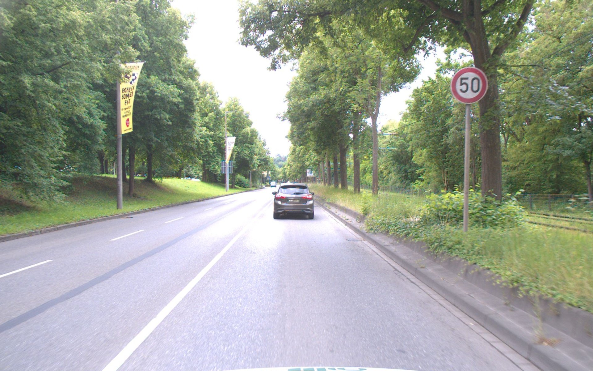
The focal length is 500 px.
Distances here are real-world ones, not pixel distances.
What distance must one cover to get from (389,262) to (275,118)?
109 feet

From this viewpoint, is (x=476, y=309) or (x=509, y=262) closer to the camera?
(x=476, y=309)

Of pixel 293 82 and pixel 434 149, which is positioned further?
pixel 434 149

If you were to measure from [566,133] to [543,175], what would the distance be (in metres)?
5.36

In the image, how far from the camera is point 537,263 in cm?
575

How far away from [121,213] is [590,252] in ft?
72.1

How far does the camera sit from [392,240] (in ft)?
39.7

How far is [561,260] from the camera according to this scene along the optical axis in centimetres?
579

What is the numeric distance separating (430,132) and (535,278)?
5439 centimetres

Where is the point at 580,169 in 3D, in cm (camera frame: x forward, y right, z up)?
(3297, 1846, 82)

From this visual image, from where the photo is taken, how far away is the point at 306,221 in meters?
19.8

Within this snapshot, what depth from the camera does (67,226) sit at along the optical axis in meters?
17.9

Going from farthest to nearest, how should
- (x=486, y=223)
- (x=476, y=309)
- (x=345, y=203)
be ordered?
(x=345, y=203), (x=486, y=223), (x=476, y=309)

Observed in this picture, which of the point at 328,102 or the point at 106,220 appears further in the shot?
the point at 328,102

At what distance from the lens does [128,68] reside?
2178cm

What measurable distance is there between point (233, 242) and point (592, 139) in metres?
24.3

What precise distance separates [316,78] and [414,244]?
86.2ft

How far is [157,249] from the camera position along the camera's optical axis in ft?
36.7

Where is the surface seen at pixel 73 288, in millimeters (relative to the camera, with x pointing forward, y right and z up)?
(7111, -3248, -1444)

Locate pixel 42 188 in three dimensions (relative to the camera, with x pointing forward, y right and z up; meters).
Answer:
(19.30, -10.02, -0.22)

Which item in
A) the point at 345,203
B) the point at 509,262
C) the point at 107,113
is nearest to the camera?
the point at 509,262

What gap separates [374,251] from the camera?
11.3 metres

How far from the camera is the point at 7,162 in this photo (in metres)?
26.1
